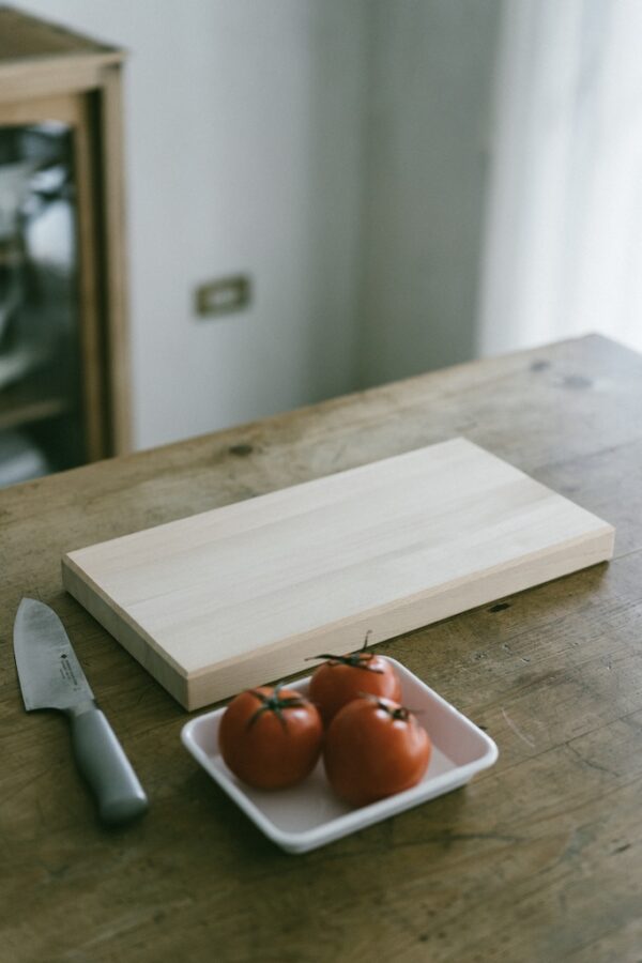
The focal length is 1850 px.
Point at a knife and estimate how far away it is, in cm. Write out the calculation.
Pixel: (78, 705)
Opposite edges: (20, 602), (132, 819)
Size in the image = √((132 − 20)² + (819 − 602)²) = 244 px
Physical size ≈ 16.5 cm
Depth = focal length × physical size / size in the image = 1850 × 16.5 / 244 = 125.1 cm
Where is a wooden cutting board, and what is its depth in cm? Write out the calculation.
Pixel: (327, 567)
Opposite edges: (92, 614), (601, 520)
Size in the image = √((601 − 92)² + (614 − 520)²) = 518 px
Physical size ≈ 38.5 cm
Depth = focal length × physical size / size in the image = 1850 × 38.5 / 518 = 137.5 cm
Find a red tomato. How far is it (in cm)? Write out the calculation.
Pixel: (375, 750)
Opposite edges: (331, 784), (415, 718)
Size in the image = √((415 − 331)² + (784 − 718)²) = 107 px
Physical size ≈ 6.6 cm
Depth = focal length × physical size / size in the image = 1850 × 6.6 / 107 = 114.1 cm
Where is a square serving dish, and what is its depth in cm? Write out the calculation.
Pixel: (316, 796)
Opposite edges: (228, 794), (495, 747)
Size in the image = √((495 − 228)² + (794 − 747)²) = 271 px
Physical size ≈ 17.2 cm
Depth = focal length × physical size / size in the image = 1850 × 17.2 / 271 = 117.4 cm
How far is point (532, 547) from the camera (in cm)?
140.0
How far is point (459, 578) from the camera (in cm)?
135.6
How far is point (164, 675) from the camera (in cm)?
127.0
